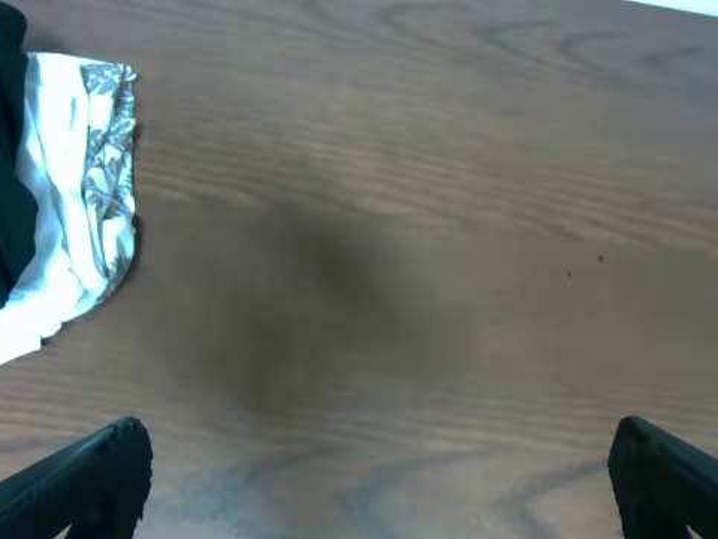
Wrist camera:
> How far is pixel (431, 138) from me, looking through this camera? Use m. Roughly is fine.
0.45 m.
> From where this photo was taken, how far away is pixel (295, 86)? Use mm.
455 mm.
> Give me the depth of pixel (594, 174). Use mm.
463 mm.
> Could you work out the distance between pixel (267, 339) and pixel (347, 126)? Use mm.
209 mm.
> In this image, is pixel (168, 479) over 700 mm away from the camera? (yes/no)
No.
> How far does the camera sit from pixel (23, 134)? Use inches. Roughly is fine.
13 in.
